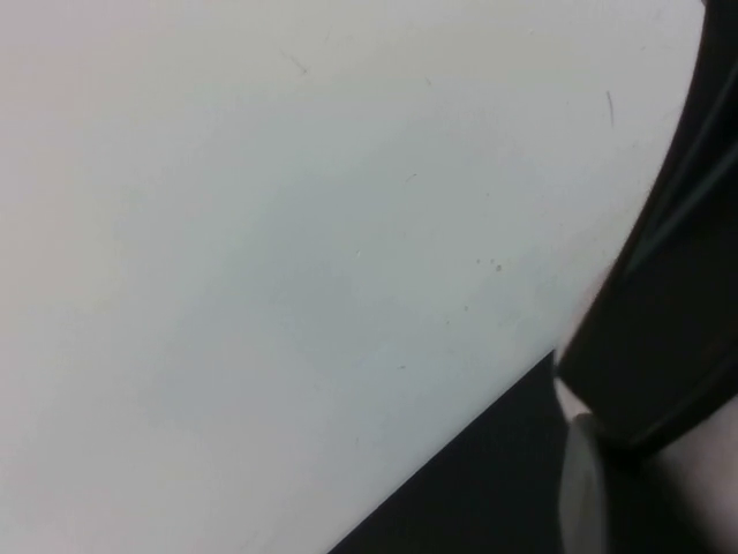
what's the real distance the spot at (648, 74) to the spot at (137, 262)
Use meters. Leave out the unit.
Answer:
0.417
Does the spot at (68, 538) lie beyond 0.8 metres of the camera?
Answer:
no
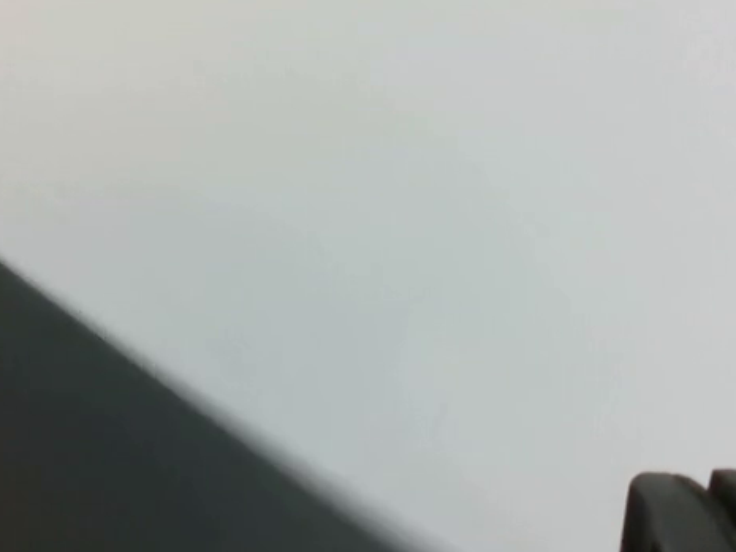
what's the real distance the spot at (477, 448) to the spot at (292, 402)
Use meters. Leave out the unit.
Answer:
0.148
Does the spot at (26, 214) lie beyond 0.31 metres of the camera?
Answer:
yes
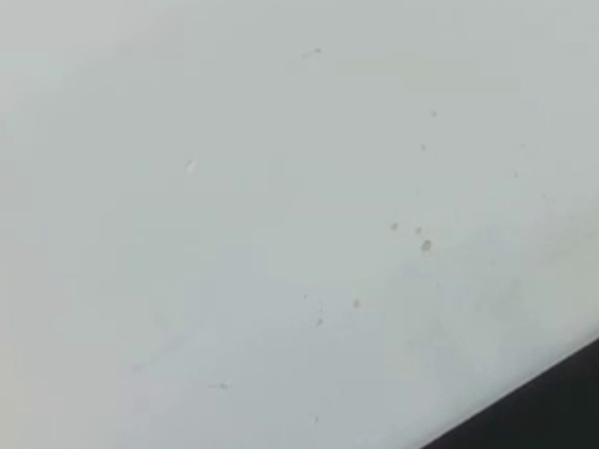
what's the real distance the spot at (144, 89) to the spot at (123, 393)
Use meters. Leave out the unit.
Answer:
0.140
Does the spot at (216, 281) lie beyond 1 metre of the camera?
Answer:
no
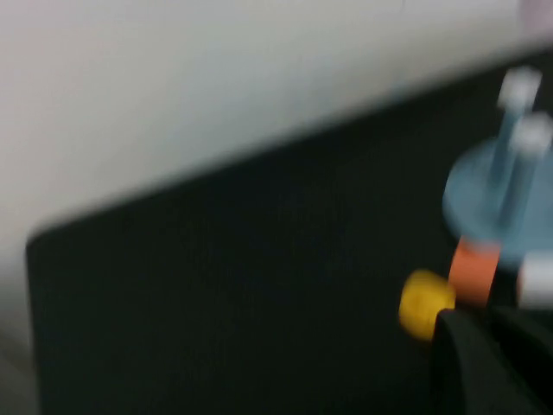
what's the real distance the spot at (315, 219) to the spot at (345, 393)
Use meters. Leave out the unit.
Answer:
0.196
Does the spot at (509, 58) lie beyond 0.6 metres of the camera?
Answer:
yes
